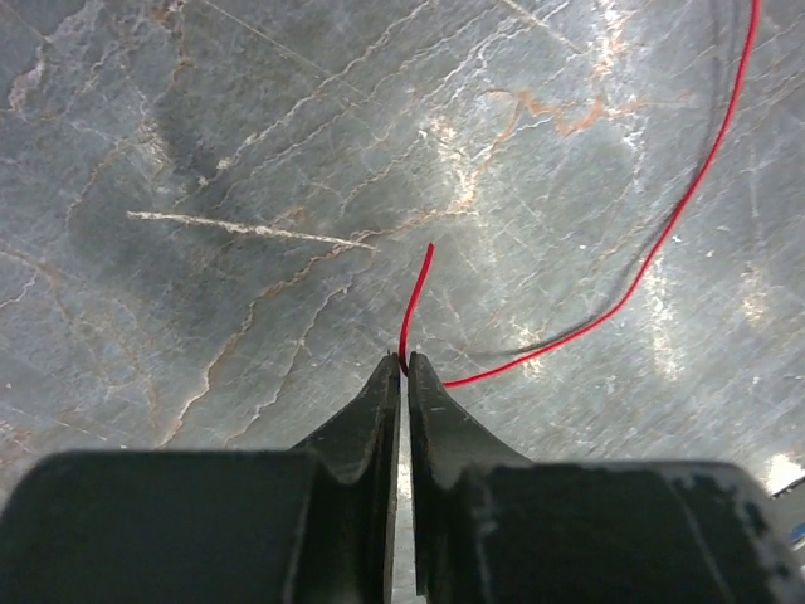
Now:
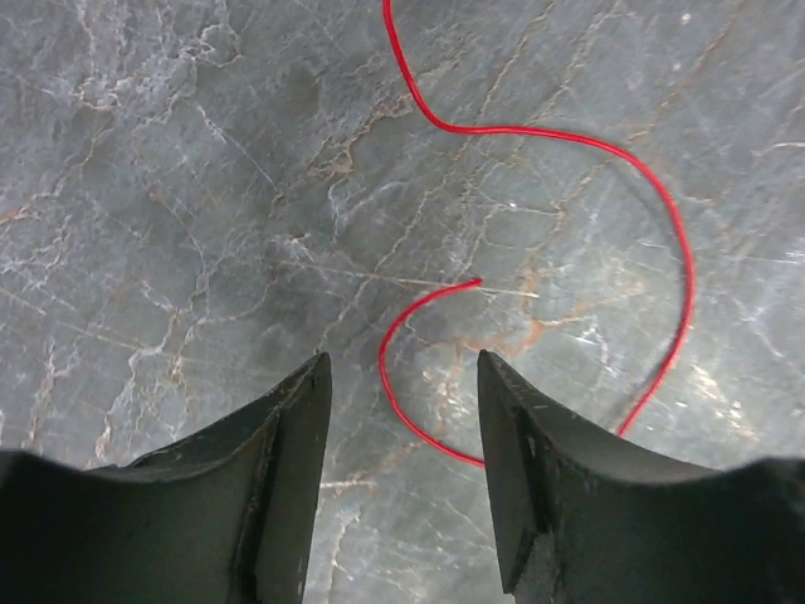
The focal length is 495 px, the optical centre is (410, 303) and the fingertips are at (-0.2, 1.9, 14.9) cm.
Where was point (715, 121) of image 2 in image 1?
out of view
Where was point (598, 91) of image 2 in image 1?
out of view
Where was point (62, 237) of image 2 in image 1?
out of view
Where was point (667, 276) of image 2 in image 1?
[715, 98]
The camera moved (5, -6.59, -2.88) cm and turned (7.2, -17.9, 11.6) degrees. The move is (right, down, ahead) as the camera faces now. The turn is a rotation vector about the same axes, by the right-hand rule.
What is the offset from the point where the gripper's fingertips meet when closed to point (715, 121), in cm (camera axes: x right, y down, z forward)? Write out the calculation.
Same point in image 1: out of view, so can't triangulate
Estimated depth ≈ 15.1 cm
Right of the camera = (x − centre x) × depth / focal length = (715 − 410) × 15.1 / 495 = 9.3 cm
Down from the camera = (y − centre y) × depth / focal length = (121 − 303) × 15.1 / 495 = -5.6 cm
Offset = (right, down, depth) − fingertips = (9.3, -5.6, 15.1) − (-0.2, 1.9, 14.9) = (9.5, -7.5, 0.2) cm
Between the fingers? no
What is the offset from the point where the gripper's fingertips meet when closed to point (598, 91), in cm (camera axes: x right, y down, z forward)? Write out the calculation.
Same point in image 1: out of view, so can't triangulate
Estimated depth ≈ 14.5 cm
Right of the camera = (x − centre x) × depth / focal length = (598 − 410) × 14.5 / 495 = 5.5 cm
Down from the camera = (y − centre y) × depth / focal length = (91 − 303) × 14.5 / 495 = -6.2 cm
Offset = (right, down, depth) − fingertips = (5.5, -6.2, 14.5) − (-0.2, 1.9, 14.9) = (5.7, -8.1, -0.4) cm
Between the fingers? no
